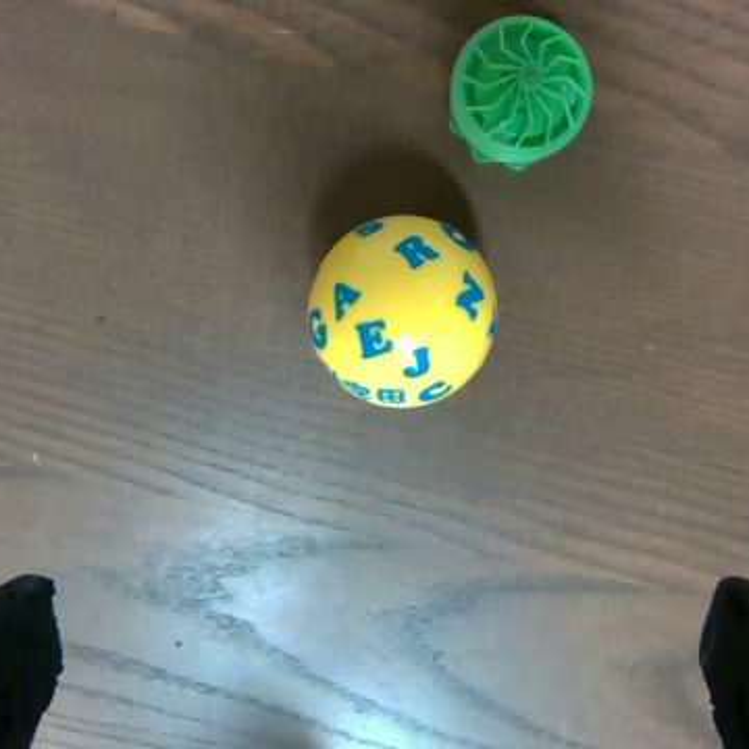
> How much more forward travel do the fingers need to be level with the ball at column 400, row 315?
I'd say 12.4 centimetres.
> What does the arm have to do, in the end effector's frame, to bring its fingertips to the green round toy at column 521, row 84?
Move 5.4 centimetres to the right, 6.0 centimetres up and 19.3 centimetres forward.
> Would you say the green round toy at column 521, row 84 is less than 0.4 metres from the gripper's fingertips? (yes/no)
Yes.
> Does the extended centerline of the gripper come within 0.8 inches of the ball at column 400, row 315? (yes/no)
Yes.
